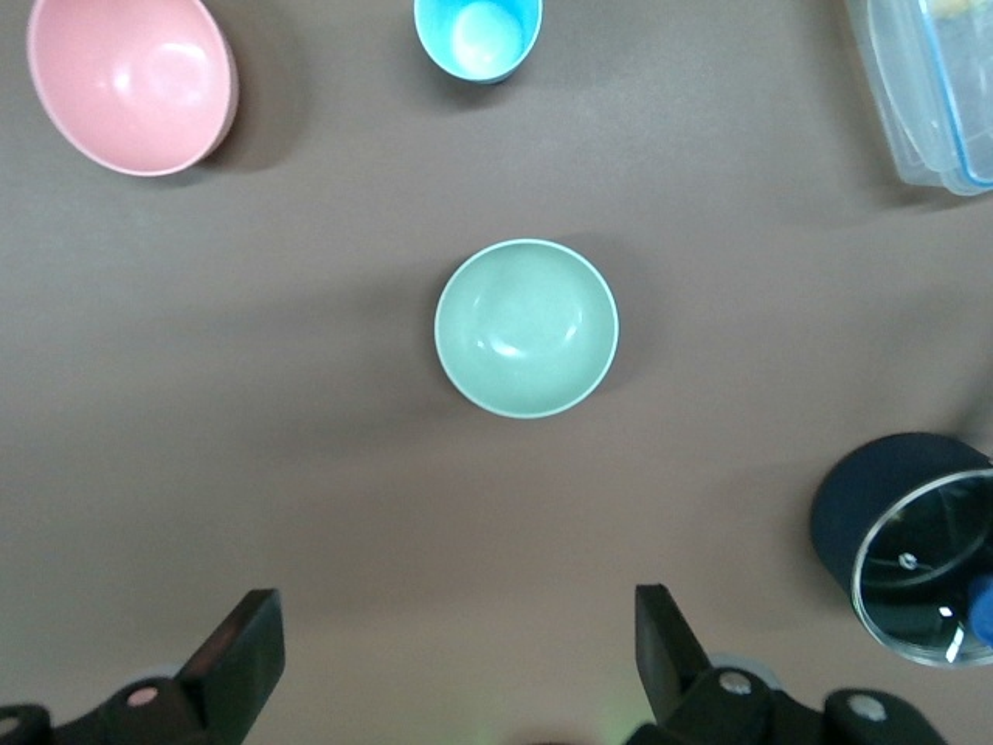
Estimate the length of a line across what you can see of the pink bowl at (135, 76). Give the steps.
True span ≈ 13.8 cm
Edges: (36, 87), (236, 87)
Apparent span = 236 − 36 = 200 px
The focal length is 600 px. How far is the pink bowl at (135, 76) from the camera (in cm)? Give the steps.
Depth = focal length × true span ÷ apparent span = 600 × 13.8 ÷ 200 = 41.4 cm
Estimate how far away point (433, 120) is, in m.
0.449
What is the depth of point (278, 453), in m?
0.536
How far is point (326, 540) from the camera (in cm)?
56.1
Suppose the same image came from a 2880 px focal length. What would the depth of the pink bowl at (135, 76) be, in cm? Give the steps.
Depth = focal length × true span ÷ apparent span = 2880 × 13.8 ÷ 200 = 198.7 cm
